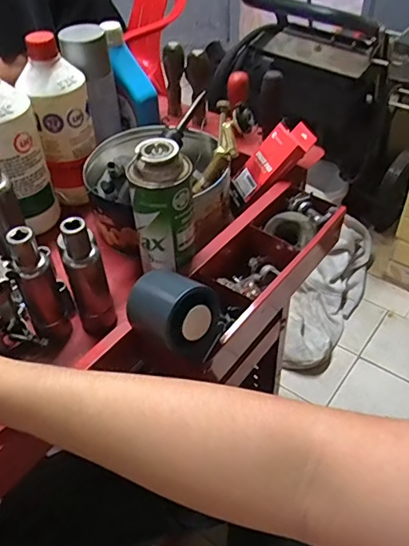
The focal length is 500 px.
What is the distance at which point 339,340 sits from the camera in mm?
1402

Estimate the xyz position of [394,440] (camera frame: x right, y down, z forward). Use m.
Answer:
(0.114, 0.100, 0.299)

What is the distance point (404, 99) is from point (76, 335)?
1.18 meters

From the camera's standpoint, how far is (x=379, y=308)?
150.1 centimetres

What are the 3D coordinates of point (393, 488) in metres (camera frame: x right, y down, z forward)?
(0.107, 0.123, 0.283)

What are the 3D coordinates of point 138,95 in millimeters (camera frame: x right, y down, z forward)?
(-99, -265, 750)

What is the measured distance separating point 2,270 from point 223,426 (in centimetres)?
27.5

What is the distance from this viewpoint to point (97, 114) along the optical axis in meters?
0.74

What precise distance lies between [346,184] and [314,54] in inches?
16.19

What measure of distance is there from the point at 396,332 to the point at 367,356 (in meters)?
0.13

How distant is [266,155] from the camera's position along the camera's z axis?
68.7 cm

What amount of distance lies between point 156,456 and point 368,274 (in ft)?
4.51

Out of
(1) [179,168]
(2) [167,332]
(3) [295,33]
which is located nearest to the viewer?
(2) [167,332]

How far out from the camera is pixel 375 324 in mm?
1457

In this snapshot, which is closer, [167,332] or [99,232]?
[167,332]

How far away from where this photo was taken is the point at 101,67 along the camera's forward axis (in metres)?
0.71

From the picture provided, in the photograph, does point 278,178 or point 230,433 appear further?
point 278,178

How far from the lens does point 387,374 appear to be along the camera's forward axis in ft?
4.36

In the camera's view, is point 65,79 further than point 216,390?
Yes

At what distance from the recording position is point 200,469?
1.137ft

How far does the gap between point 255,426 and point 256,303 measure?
0.20 meters

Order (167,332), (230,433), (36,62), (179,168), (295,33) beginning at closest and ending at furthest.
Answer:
(230,433) → (167,332) → (179,168) → (36,62) → (295,33)

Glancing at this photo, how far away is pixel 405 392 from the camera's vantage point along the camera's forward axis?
1.29m
